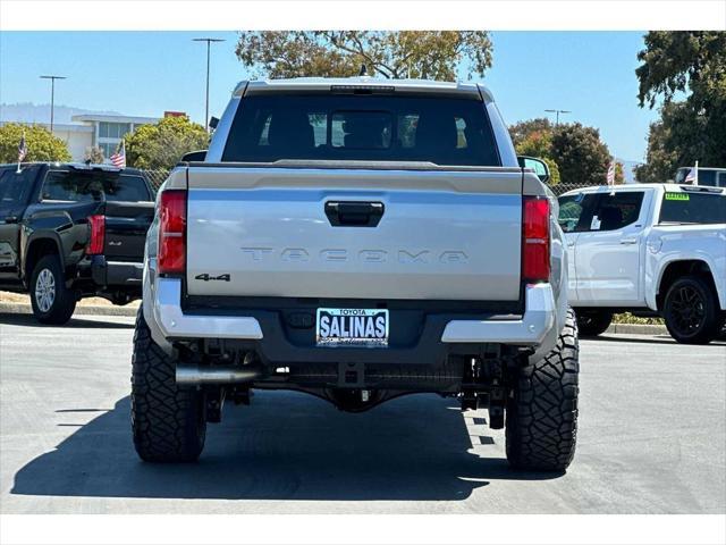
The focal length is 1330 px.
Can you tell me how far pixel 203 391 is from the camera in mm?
7273

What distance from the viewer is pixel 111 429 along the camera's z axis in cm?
858

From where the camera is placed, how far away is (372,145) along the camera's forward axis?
26.9 feet

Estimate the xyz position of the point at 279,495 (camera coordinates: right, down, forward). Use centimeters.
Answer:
(-42, 112, 668)

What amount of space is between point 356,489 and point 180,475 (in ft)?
3.17

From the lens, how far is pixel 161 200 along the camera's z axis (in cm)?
651

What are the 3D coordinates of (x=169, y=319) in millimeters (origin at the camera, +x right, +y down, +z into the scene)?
(-937, 228, 6441)

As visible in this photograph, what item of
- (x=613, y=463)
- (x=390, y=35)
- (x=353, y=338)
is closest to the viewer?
(x=353, y=338)

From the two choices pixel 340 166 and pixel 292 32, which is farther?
pixel 292 32

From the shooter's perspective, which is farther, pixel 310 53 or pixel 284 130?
pixel 310 53

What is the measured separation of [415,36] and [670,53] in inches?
354

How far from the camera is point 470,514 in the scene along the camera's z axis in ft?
20.6

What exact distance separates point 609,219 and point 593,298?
99cm

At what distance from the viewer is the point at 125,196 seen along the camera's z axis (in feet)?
55.6

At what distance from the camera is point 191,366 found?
21.8 feet

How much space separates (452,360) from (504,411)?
4.24 feet

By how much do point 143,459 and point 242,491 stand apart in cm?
83

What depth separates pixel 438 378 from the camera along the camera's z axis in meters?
6.71

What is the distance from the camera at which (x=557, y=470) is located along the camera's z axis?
7309mm

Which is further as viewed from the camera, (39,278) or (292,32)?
(292,32)

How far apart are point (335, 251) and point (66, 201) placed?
35.3ft

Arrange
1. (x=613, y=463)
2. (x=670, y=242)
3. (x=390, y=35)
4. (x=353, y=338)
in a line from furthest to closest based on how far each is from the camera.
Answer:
(x=390, y=35)
(x=670, y=242)
(x=613, y=463)
(x=353, y=338)

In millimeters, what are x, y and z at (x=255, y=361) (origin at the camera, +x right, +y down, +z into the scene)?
(-546, 453, 6773)
